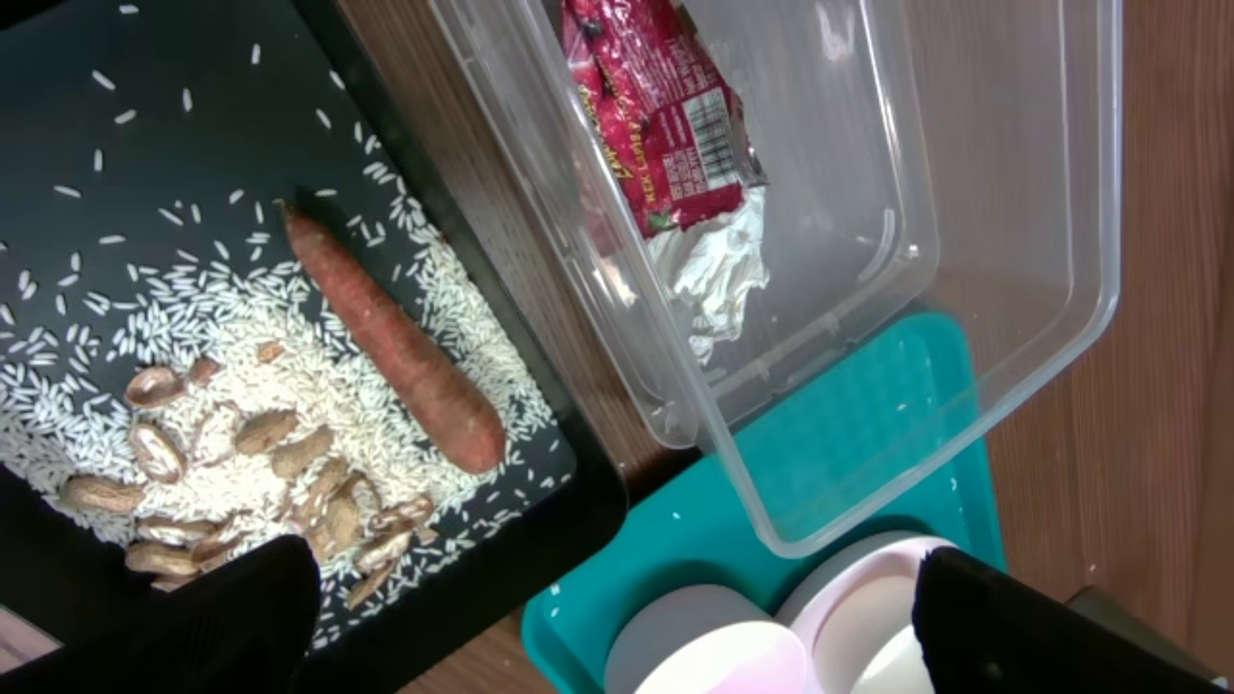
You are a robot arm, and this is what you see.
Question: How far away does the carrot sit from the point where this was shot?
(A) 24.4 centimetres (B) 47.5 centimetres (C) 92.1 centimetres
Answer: A

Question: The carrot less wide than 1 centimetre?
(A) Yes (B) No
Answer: B

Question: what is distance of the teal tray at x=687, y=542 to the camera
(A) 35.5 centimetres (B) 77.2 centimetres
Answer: A

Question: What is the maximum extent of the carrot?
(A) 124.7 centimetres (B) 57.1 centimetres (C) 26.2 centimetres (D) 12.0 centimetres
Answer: D

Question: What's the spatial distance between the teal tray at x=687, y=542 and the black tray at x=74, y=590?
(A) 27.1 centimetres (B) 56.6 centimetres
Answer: A

